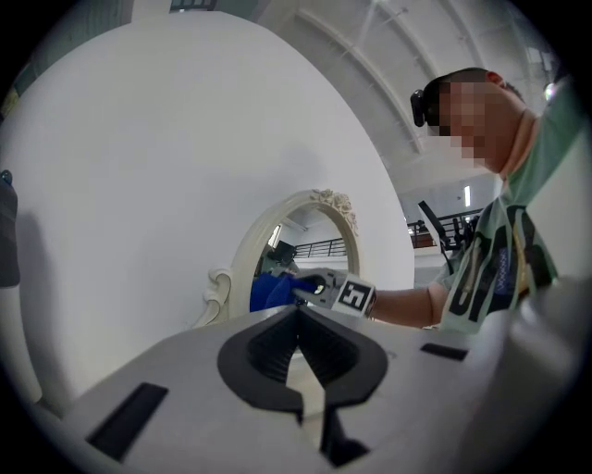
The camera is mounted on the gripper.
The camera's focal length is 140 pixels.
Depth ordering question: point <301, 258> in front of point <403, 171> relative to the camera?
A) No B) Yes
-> B
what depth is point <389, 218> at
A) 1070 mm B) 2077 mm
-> A
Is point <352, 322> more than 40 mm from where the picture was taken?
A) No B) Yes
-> B
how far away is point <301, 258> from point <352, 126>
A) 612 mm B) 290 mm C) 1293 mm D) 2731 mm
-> C
